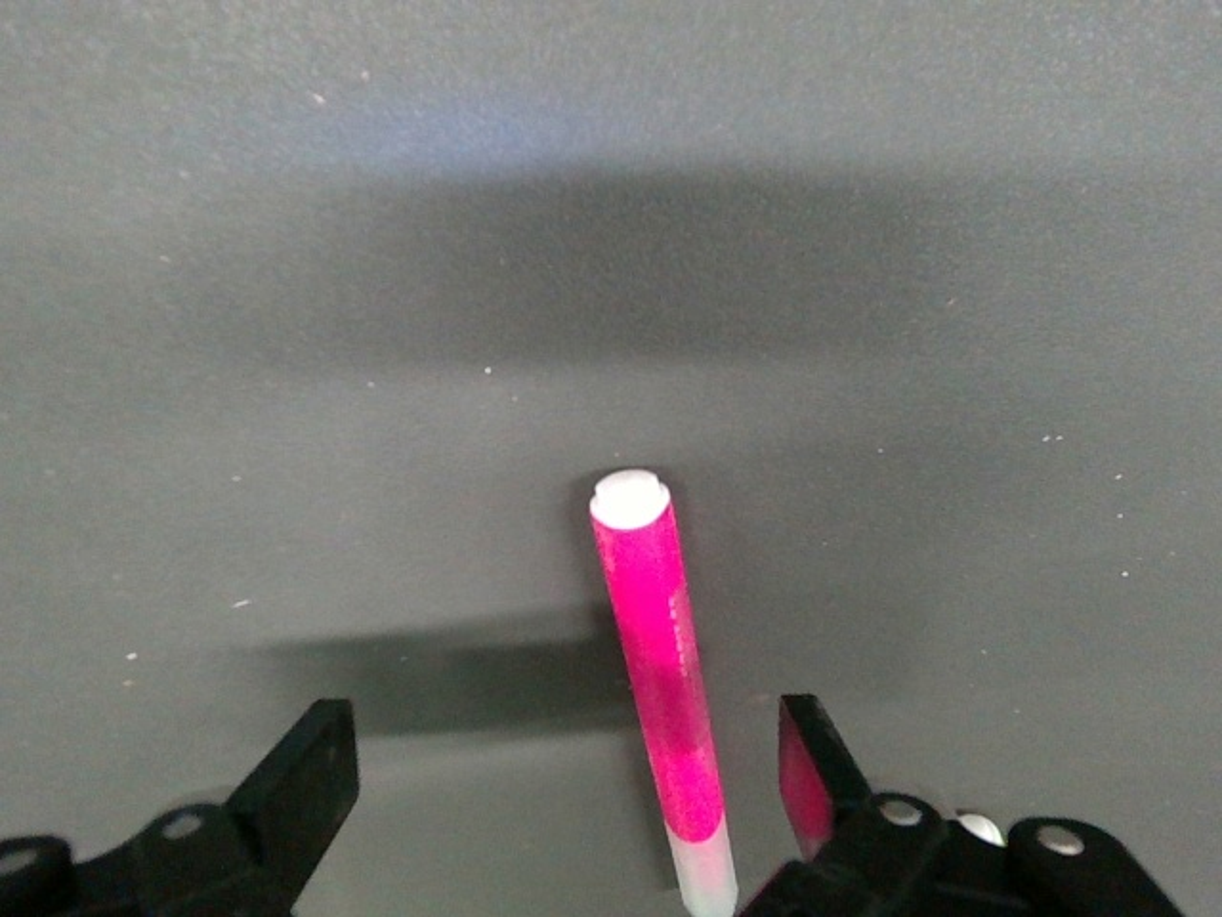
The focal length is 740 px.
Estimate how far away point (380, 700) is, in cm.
16.6
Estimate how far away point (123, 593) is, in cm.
14.7
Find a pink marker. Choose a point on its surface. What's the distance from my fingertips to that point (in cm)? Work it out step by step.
Where the fingertips would meet: at (570, 746), depth ~ 16.4 cm
Pink marker: at (631, 507), depth ~ 13.9 cm
Forward = object depth - fingertip depth = 13.9 - 16.4 = -2.5 cm
Right of the fingertips ~ 1.3 cm
Down from the fingertips ~ -5.5 cm
Straight-line distance = sqrt(forward**2 + right**2 + down**2) = sqrt((-2.5)**2 + 1.3**2 + (-5.5)**2) = 6.2 cm
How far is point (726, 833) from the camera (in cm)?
18.6
